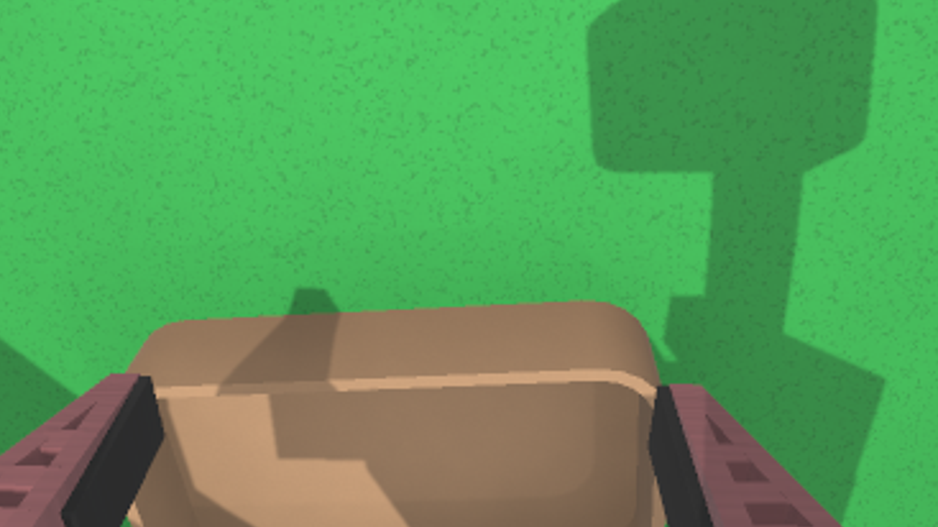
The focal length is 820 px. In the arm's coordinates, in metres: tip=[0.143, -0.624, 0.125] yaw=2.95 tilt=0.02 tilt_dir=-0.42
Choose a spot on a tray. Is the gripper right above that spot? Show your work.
Tray: at (405, 466)
Going straight down, the gripper lands at: (432, 221)
Gap right in the picture ≈ -0.007 m
Gap up in the picture ≈ -0.067 m
Picture right, in the arm's axes = (cos(yaw), sin(yaw)) = (cos(2.95), sin(2.95)) = (-0.982, 0.190)
Picture up, in the arm's axes = (-sin(yaw), cos(yaw)) = (-0.190, -0.982)
Move = gap right * picture right + gap up * picture up = -0.007 * (-0.982, 0.190) + (-0.067) * (-0.190, -0.982) = (0.020, 0.064) m
New position = tip + move = (0.143, -0.624) + (0.020, 0.064) = (0.163, -0.560) m
Distance to move = sqrt(0.020^2 + 0.064^2) = 0.067 m
Lined up (within 0.02 m)? 0.067 >= 0.02, so no
